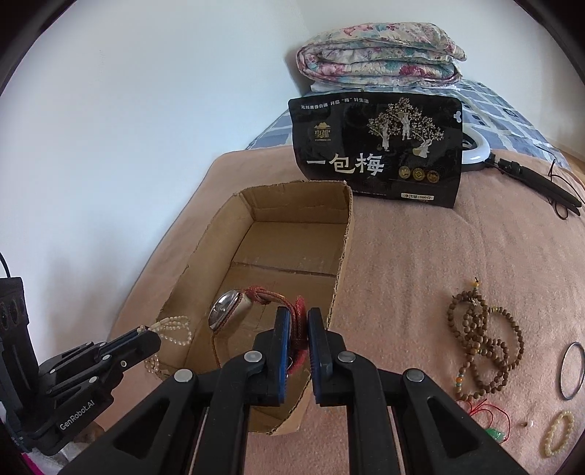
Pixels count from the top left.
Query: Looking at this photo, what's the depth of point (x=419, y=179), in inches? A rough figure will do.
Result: 10 in.
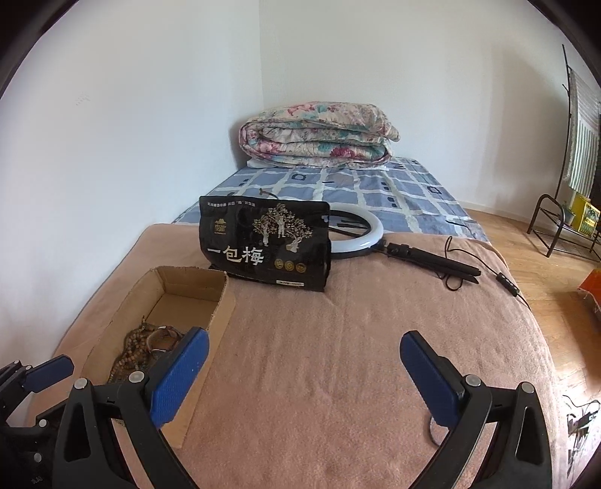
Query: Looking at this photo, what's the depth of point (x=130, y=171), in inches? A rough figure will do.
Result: 18 in.
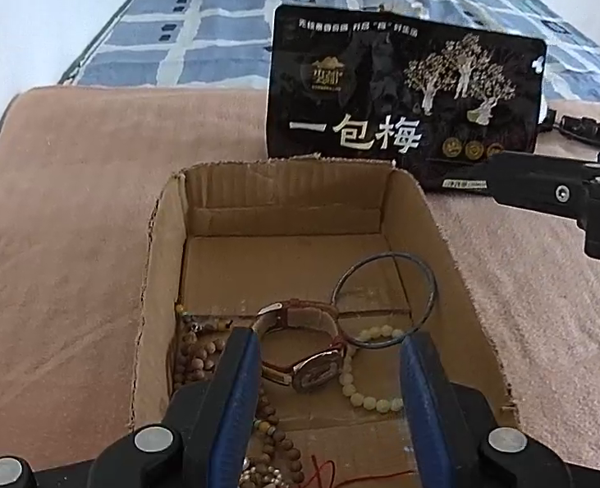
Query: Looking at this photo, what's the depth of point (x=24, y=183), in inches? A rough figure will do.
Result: 16 in.
